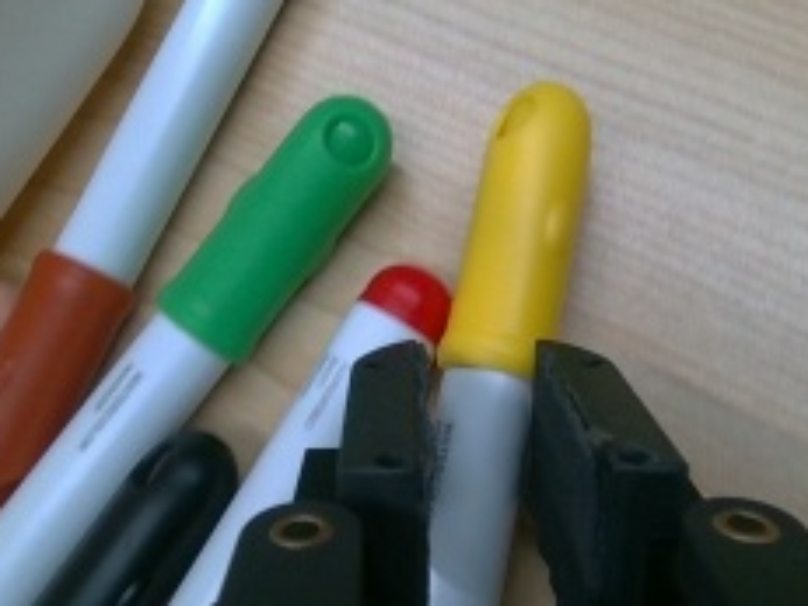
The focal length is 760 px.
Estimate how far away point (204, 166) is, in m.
0.14
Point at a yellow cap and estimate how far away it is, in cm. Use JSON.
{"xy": [529, 204], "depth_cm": 9.2}
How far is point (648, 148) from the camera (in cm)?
12.5
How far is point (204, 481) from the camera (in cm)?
11.4
